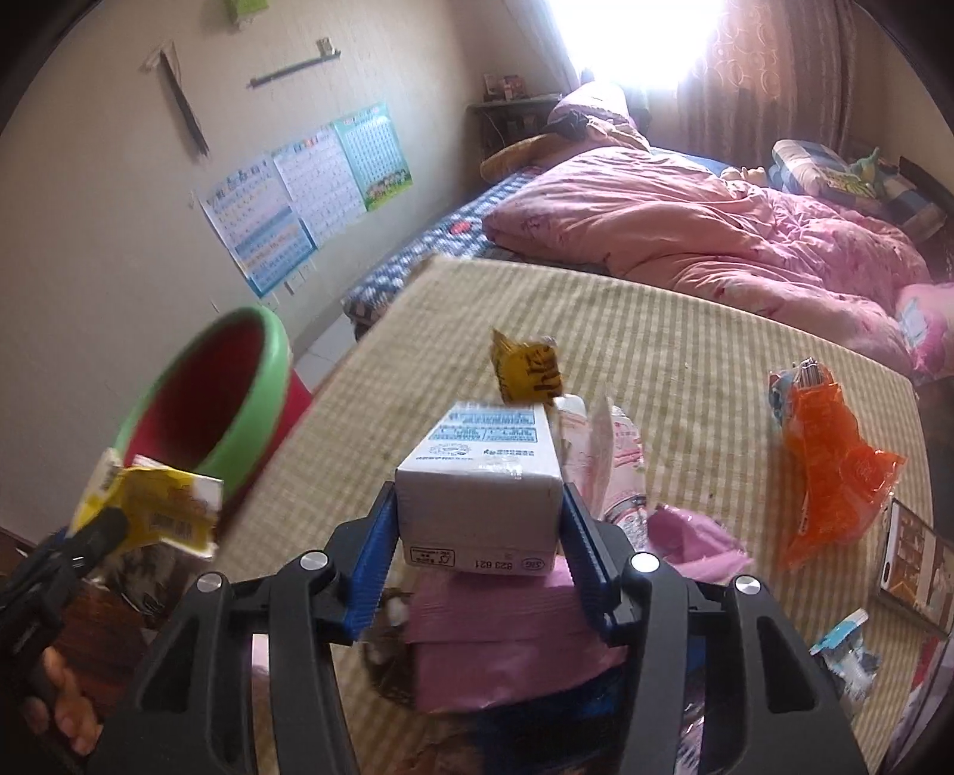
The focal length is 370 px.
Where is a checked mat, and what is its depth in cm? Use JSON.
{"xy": [656, 334], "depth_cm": 25.9}
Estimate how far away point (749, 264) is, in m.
0.626
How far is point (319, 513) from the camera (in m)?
0.223
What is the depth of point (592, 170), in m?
0.919
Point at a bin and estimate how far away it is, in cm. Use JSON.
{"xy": [203, 406], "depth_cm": 36.4}
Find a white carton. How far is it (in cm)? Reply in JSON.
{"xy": [483, 477], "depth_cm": 10.9}
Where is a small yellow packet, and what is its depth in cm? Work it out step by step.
Location: (528, 370)
Edges: (493, 366), (559, 371)
Apparent span = √((559 − 493)² + (371 − 366)²) = 66 px
Actual span ≈ 4.0 cm
Depth = focal length × actual span / apparent span = 370 × 4.0 / 66 = 22.4 cm
